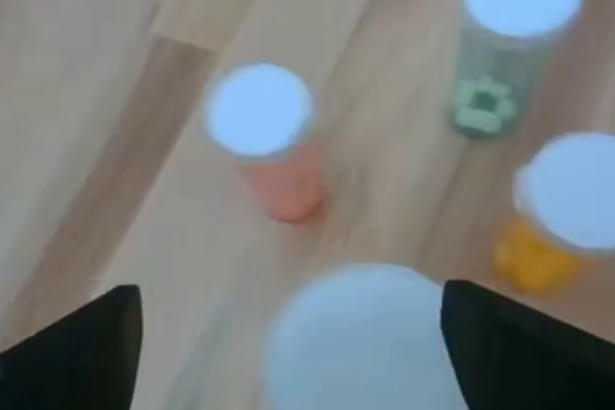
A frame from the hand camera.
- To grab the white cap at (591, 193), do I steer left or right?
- Looks like right.
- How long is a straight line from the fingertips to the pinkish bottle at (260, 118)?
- Around 5.4 centimetres, I'd say.
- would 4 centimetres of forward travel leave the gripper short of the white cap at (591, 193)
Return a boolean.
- false
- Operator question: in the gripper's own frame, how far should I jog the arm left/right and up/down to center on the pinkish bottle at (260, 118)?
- Move 0.4 centimetres to the left and 2.8 centimetres up.
